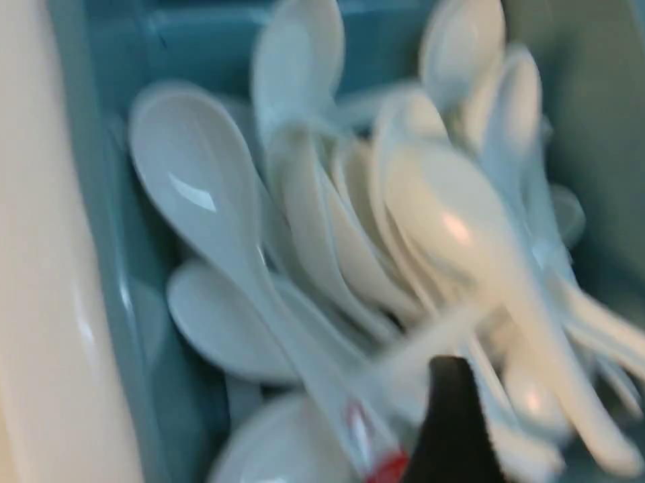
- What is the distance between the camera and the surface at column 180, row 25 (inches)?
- Close to 10.8 inches.
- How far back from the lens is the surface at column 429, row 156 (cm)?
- 20.0 centimetres from the camera.
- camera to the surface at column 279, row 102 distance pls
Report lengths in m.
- Roughly 0.249 metres.
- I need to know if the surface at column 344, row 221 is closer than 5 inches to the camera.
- No.
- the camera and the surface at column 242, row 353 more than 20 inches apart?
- No.
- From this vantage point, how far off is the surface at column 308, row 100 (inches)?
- Depth: 10.1 inches.
